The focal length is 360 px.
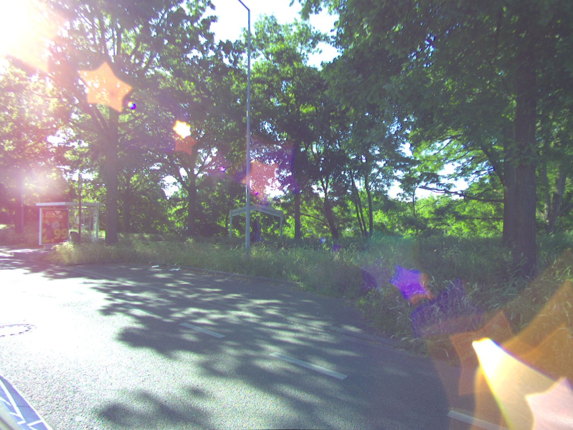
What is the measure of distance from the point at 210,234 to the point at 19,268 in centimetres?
1513

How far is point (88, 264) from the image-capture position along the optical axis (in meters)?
12.6

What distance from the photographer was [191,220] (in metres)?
25.5

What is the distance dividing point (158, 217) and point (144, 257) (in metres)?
22.4

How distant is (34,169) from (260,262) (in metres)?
22.9

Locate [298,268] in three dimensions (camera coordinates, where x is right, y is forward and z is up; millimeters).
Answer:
(304, 8784, -1281)

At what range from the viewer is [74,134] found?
25183mm

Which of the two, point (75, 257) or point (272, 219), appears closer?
point (75, 257)

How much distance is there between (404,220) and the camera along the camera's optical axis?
2545cm

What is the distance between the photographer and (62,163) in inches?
926

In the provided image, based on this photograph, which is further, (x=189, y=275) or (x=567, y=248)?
(x=189, y=275)

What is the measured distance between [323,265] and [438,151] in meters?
26.7

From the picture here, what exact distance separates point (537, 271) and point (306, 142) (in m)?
13.9

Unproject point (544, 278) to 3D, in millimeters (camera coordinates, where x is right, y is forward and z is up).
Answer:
(3754, 5158, -895)

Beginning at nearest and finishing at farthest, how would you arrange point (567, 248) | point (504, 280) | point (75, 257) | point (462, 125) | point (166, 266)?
point (504, 280) < point (567, 248) < point (462, 125) < point (166, 266) < point (75, 257)

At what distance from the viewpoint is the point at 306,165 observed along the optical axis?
49.3ft

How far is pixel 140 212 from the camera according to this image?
3189 centimetres

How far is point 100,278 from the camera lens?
10098 mm

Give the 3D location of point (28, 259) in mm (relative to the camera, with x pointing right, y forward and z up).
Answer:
(-11071, 15432, -1849)

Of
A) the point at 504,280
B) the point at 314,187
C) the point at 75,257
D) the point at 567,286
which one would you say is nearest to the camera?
the point at 567,286

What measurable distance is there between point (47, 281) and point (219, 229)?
57.6 feet

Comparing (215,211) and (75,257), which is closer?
(75,257)

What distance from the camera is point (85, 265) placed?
41.3ft
